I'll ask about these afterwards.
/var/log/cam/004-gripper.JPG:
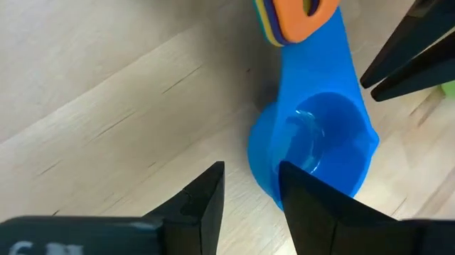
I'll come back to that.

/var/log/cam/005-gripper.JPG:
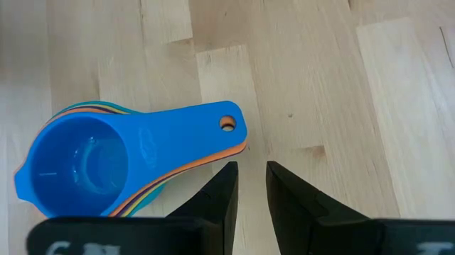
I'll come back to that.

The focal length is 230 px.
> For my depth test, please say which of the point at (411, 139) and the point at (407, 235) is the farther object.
the point at (411, 139)
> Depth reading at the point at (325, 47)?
about 19.9 centimeters
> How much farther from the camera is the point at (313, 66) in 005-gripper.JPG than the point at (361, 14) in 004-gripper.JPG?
4.7 centimeters
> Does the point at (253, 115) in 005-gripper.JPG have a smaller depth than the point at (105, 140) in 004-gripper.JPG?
no
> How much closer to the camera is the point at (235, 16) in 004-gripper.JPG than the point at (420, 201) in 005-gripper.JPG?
6.1 centimeters
